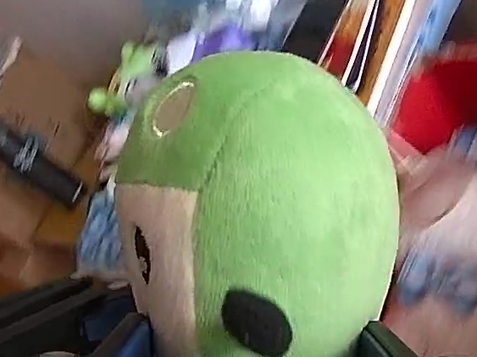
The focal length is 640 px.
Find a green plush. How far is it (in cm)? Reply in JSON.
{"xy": [253, 182], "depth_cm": 11.1}
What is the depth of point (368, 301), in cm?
12.2
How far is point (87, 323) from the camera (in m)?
0.187
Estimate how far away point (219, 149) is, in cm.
11.2
